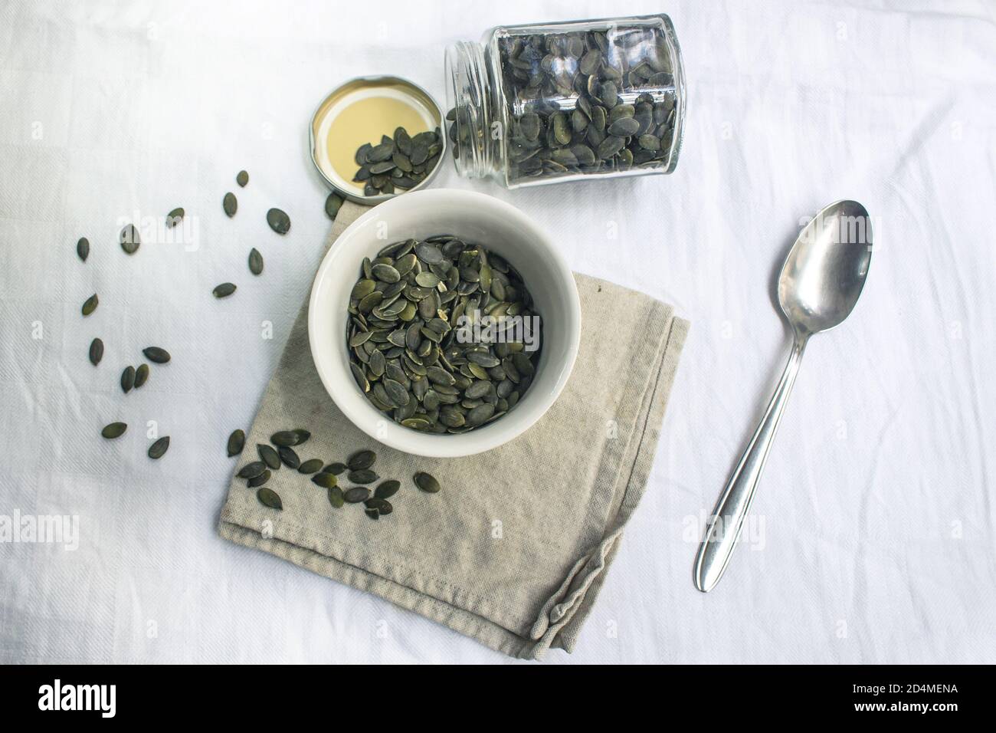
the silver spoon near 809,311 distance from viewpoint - 47.3 cm
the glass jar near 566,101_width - 7.0 cm
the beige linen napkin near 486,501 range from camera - 44.3 cm
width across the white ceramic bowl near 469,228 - 11.0 cm
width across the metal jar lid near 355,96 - 6.4 cm
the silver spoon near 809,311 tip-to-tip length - 19.8 cm
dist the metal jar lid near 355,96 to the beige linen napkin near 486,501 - 20.4 cm
